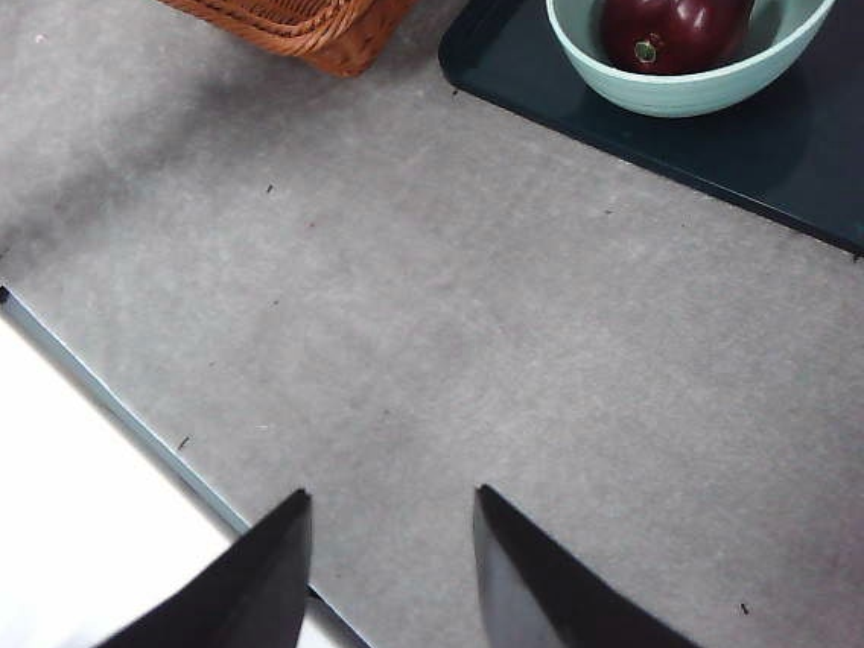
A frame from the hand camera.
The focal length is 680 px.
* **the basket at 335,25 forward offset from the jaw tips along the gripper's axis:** 28.5 centimetres
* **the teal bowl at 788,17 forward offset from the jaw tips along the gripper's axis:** 24.5 centimetres
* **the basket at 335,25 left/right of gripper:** Left
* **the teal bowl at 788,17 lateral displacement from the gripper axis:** Right 18.3 centimetres
